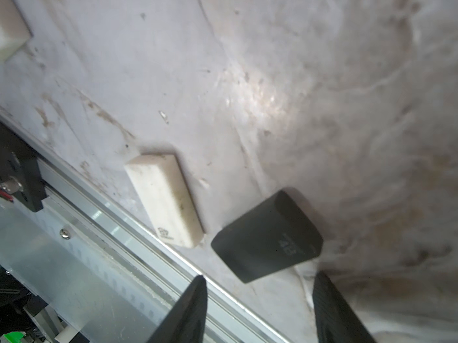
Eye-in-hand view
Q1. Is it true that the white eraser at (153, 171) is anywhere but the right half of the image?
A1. Yes

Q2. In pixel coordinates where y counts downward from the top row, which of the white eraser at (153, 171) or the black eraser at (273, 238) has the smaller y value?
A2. The white eraser

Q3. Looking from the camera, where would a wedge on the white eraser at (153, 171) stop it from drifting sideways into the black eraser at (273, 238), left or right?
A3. Right

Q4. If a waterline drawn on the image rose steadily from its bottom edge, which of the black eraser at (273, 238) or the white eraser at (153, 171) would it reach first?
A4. The black eraser

